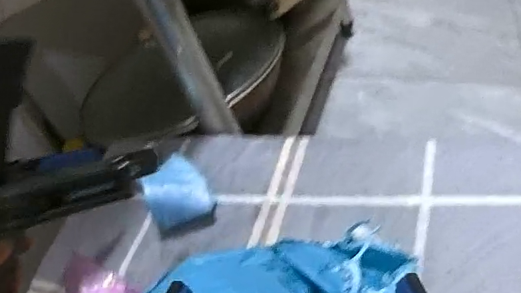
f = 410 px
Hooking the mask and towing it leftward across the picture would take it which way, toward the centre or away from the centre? away from the centre
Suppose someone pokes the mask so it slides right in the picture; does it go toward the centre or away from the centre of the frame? toward the centre
